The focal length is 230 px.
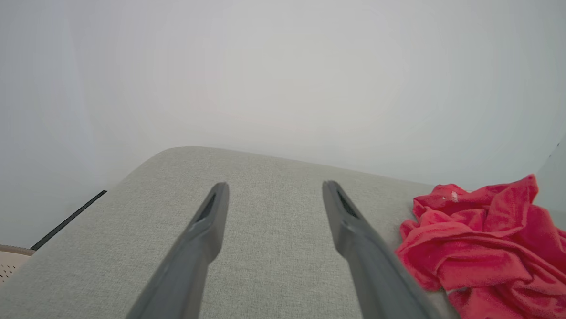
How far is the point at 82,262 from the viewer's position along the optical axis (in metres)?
0.239

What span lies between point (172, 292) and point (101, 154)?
2.851 feet

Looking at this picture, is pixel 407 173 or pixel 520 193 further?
pixel 407 173

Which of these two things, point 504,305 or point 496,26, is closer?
point 504,305

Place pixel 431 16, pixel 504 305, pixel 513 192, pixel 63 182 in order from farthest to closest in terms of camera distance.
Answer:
pixel 63 182, pixel 431 16, pixel 513 192, pixel 504 305

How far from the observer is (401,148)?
2.086ft

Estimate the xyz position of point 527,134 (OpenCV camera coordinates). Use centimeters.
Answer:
(66.5, -6.8, 61.6)

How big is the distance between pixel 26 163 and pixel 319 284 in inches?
28.77

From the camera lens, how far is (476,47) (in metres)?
0.518

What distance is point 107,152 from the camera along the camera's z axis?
28.21 inches

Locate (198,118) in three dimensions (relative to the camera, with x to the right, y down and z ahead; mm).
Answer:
(-227, -110, 618)

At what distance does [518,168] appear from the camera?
2.175 feet

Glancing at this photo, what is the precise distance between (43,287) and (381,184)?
1.536 feet

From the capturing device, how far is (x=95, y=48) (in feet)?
1.823

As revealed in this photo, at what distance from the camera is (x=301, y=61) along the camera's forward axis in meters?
0.535

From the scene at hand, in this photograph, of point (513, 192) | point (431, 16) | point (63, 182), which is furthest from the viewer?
point (63, 182)

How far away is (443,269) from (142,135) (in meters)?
0.739

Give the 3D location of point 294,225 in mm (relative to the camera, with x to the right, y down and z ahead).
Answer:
(15, 86, 311)

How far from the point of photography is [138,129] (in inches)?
25.98

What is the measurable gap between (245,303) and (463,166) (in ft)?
2.334

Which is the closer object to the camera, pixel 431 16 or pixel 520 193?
pixel 520 193

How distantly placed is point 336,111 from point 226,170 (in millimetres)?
325

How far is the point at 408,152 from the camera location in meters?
0.641
